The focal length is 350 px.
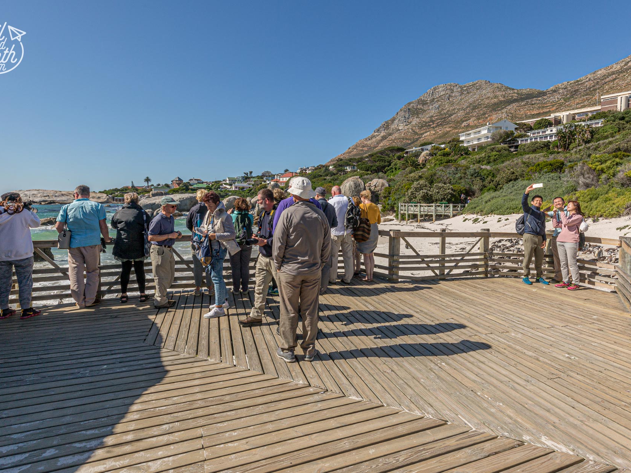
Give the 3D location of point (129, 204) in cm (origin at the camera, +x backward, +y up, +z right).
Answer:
(-516, 47, -276)

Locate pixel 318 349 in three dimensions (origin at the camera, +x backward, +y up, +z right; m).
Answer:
(-3.81, -1.23, 0.03)

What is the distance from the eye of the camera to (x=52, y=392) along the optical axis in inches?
111

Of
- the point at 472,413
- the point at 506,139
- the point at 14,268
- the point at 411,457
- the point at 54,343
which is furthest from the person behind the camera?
the point at 506,139

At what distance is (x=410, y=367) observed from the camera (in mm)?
3362

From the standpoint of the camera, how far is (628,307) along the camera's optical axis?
5.27 m

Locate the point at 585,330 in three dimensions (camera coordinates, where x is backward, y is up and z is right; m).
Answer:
(-4.43, -1.19, 3.40)

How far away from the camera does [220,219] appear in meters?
4.59

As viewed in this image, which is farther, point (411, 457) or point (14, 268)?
point (14, 268)

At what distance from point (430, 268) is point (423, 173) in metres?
33.2

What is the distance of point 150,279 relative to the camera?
6471 millimetres

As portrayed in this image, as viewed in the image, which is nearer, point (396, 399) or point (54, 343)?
point (396, 399)

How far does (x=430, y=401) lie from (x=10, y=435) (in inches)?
115

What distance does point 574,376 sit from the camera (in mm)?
3214

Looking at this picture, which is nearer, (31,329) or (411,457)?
(411,457)

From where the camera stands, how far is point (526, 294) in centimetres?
618

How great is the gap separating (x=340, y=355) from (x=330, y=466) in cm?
159

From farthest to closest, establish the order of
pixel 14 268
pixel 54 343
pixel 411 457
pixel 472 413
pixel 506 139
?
pixel 506 139 → pixel 14 268 → pixel 54 343 → pixel 472 413 → pixel 411 457

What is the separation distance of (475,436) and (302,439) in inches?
45.5

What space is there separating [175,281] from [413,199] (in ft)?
91.1

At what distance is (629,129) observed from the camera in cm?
3415

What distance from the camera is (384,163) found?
2627 inches

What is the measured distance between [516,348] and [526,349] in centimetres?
10
